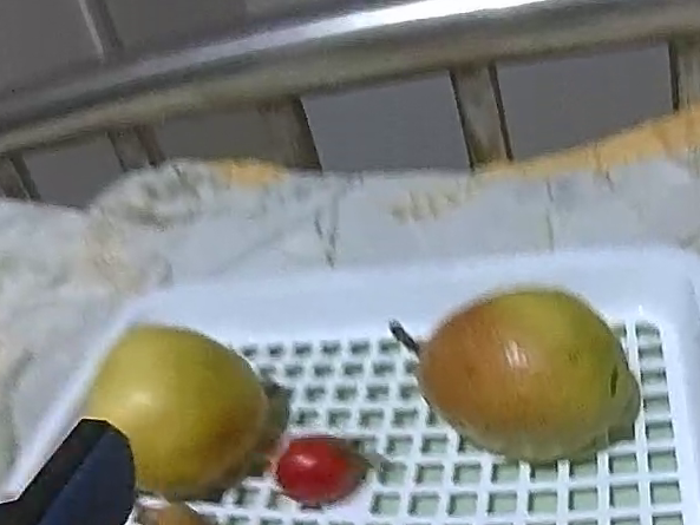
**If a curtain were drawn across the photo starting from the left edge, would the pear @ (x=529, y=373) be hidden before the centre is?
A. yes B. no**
B

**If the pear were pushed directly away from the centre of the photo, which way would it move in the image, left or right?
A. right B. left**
A

